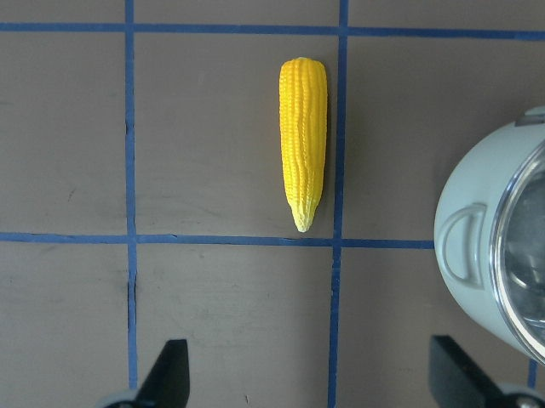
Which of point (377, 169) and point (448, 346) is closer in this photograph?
point (448, 346)

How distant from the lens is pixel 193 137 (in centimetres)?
44.9

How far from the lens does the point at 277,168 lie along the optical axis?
45.2cm

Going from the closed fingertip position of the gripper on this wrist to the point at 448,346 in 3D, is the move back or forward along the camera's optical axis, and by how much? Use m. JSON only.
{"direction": "back", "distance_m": 0.027}

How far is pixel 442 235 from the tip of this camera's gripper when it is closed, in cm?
24.7

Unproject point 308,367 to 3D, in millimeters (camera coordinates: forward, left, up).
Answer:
(471, -39, -197)

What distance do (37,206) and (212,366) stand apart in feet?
0.918

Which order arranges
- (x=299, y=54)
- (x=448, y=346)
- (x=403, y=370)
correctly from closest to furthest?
(x=448, y=346)
(x=299, y=54)
(x=403, y=370)

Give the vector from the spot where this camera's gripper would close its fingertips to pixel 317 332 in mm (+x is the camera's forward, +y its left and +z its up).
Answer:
(307, -37, -95)

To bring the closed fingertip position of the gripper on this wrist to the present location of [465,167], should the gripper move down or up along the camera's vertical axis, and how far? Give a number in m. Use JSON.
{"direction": "up", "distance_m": 0.094}

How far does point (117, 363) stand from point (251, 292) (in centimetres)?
18.5

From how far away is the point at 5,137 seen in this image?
451 mm

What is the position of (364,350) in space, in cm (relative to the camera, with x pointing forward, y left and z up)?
(46.8, -10.5, -17.6)

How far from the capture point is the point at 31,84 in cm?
44.5

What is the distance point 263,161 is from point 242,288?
0.152m

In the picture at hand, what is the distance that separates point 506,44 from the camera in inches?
17.15

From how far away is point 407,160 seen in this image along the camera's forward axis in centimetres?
44.9

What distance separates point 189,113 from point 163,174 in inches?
2.99

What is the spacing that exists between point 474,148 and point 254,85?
0.242 metres

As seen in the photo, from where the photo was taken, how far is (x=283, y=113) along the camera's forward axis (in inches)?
16.22

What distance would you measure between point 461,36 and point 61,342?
1.911 feet

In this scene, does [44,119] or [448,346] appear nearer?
[448,346]

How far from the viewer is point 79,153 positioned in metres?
0.452

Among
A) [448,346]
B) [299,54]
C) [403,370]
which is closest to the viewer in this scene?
[448,346]

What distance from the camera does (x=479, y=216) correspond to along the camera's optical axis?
0.331 meters

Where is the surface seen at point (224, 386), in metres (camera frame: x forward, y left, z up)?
(0.474, 0.062, -0.221)

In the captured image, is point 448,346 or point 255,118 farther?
point 255,118
